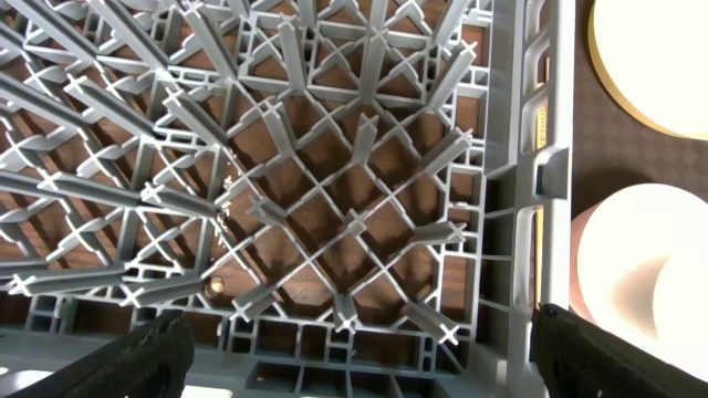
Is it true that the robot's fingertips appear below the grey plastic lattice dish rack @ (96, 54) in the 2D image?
Yes

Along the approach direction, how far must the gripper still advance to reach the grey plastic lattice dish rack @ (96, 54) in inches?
8.5 inches

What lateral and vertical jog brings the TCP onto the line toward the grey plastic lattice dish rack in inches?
Left 7.7 inches; up 2.1 inches

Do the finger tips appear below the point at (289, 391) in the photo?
No

